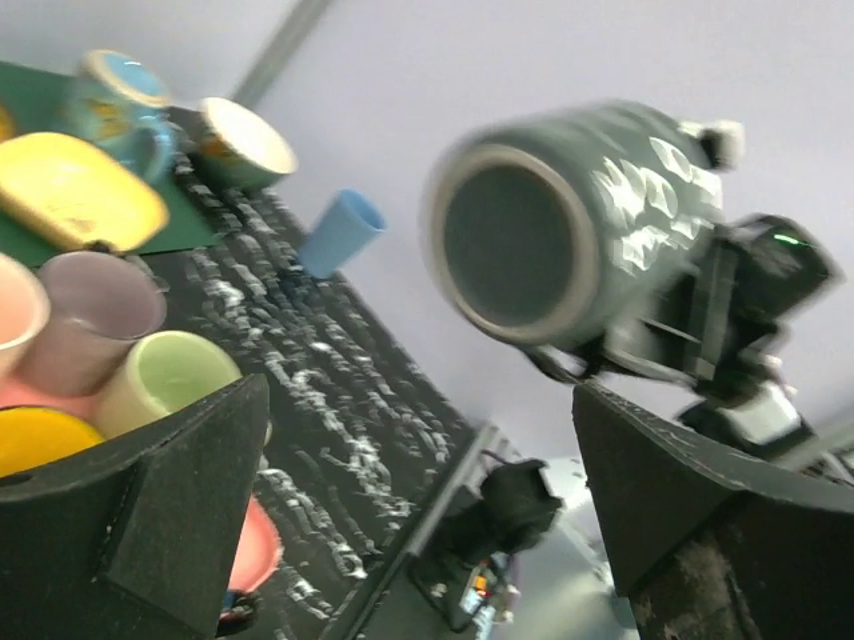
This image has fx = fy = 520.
Input: If the camera had to dodge the pale green mug at pixel <170, 370>, which way should it dodge, right or left?
Options: left | right
Output: right
Input: Someone meant to say 'the left one' of the yellow mug at pixel <40, 436> and the pale green mug at pixel <170, 370>, as the camera sees them, but said 'the right one' by mistake. Which did they intend, the yellow mug at pixel <40, 436> or the pale green mug at pixel <170, 370>?
Options: the pale green mug | the yellow mug
Output: the yellow mug
Input: A puck slides from the yellow mug at pixel <40, 436> horizontally toward the right border of the image. Will it go over the image's central vertical line?
Options: no | yes
Output: yes
